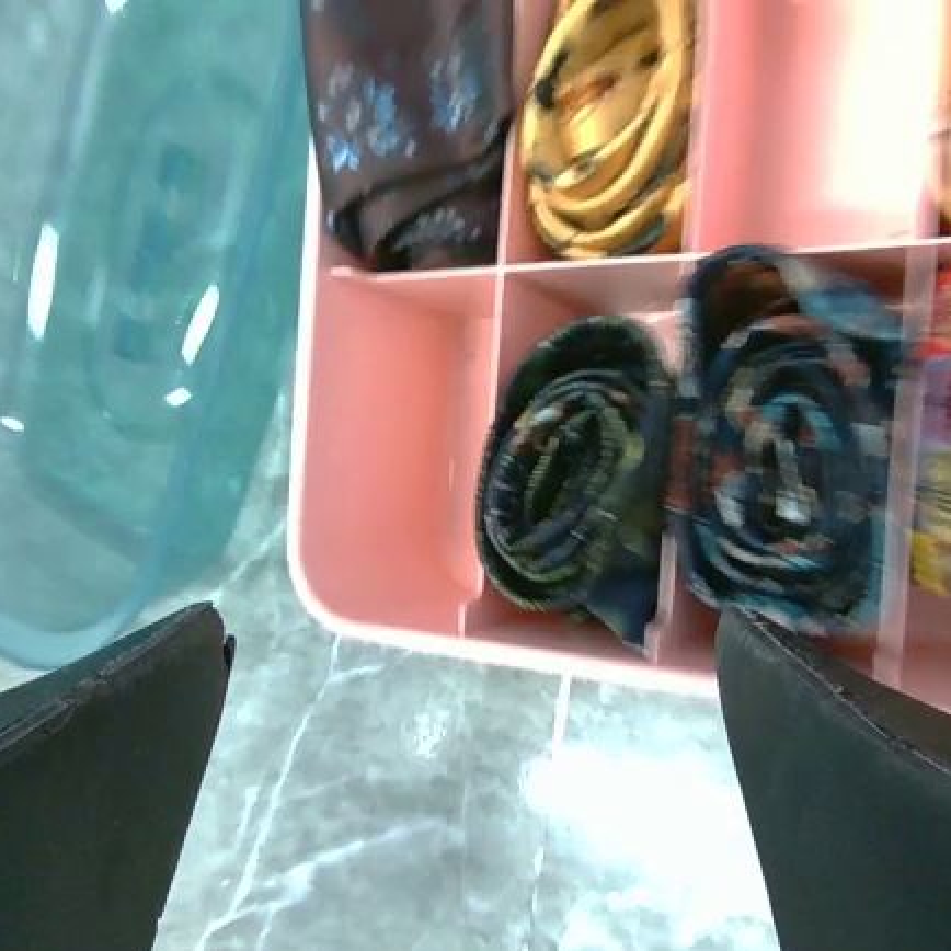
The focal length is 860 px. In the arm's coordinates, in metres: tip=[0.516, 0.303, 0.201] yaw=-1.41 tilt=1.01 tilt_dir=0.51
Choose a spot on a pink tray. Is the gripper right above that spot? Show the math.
Pink tray: pixel (820, 88)
Where the gripper would land: (660, 603)
Gap right in the image ≈ 0.037 m
Gap up in the image ≈ 0.165 m
Image right, in the arm's axes = (cos(yaw), sin(yaw)) = (cos(-1.41), sin(-1.41)) = (0.160, -0.987)
Image up, in the arm's axes = (-sin(yaw), cos(yaw)) = (0.987, 0.160)
Move = gap right × image right + gap up × image up = 0.037 × (0.160, -0.987) + 0.165 × (0.987, 0.160) = (0.169, -0.010) m
Target = tip + move = (0.516, 0.303) + (0.169, -0.010) = (0.685, 0.293) m
Length of the move = √(0.169² + (-0.010)²) = 0.169 m
Lined up (within 0.02 m)? 0.169 ≥ 0.02, so no
